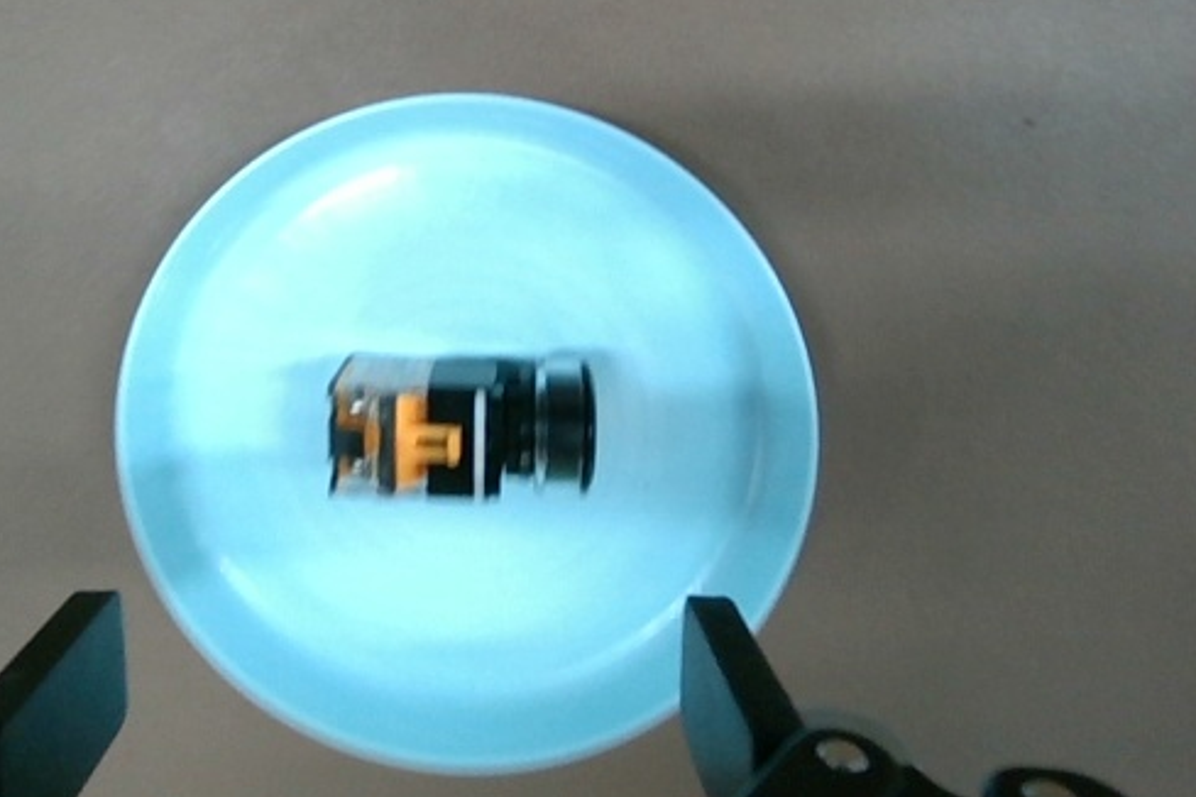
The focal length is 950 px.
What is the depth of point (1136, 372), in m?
0.26
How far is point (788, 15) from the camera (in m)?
0.25
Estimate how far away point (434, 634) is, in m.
0.27
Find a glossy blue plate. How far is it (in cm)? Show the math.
Pixel: (441, 634)
Opposite edges: (223, 672), (705, 190)
Size in the image = √((705 - 223)² + (672 - 190)²) = 682 px
Actual size ≈ 18.4 cm
Distance = focal length · actual size / size in the image = 950 · 18.4 / 682 = 25.6 cm
